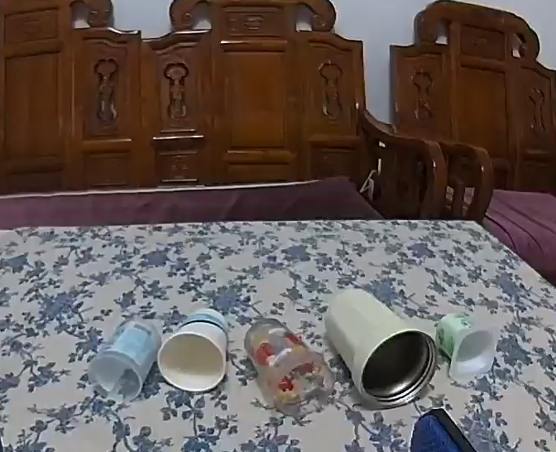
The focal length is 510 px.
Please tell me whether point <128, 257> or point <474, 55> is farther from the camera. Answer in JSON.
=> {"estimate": "point <474, 55>"}
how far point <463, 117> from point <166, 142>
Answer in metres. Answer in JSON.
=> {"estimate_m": 1.02}
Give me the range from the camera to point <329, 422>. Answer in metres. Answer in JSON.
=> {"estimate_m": 0.48}
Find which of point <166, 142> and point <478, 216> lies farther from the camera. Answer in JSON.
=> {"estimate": "point <166, 142>"}
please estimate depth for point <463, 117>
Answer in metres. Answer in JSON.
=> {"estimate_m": 1.68}
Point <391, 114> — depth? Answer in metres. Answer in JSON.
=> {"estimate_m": 1.70}
